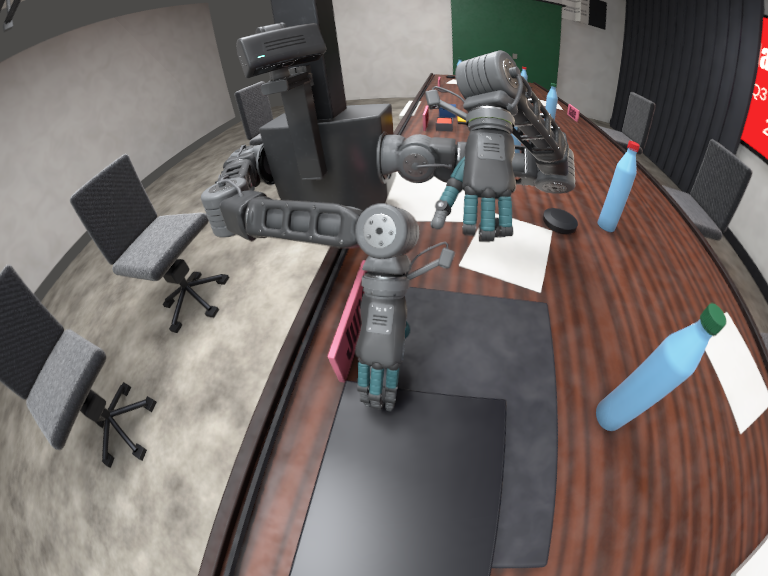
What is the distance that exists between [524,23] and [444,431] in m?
6.137

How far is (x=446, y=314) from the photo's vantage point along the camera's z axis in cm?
57.3

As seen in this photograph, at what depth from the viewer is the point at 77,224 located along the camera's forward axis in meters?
2.854

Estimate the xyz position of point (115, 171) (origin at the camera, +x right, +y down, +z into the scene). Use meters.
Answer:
(-1.535, -0.666, 1.142)

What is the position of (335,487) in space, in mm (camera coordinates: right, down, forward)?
(-69, 285, 362)

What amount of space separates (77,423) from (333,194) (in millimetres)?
2199

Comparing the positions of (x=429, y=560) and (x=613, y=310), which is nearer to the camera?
(x=429, y=560)

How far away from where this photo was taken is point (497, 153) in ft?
1.057

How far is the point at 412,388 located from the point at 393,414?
0.191 feet

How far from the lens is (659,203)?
856 millimetres

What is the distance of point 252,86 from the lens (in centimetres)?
216.9

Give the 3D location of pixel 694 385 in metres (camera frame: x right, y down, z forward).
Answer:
(0.678, 0.213, 0.379)

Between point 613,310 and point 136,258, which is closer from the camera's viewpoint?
point 613,310

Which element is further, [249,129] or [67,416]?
[249,129]

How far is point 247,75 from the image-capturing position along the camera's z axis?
1.304ft

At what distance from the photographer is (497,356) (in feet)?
1.635

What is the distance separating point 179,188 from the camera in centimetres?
321.7

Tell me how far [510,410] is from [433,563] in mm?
264

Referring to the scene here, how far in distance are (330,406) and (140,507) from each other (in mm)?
1413

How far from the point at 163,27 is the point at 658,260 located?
7589mm

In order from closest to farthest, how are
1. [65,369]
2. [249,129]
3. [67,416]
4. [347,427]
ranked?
[347,427] → [67,416] → [65,369] → [249,129]

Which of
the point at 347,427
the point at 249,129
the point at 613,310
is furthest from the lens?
the point at 249,129

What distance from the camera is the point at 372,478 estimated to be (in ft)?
1.212
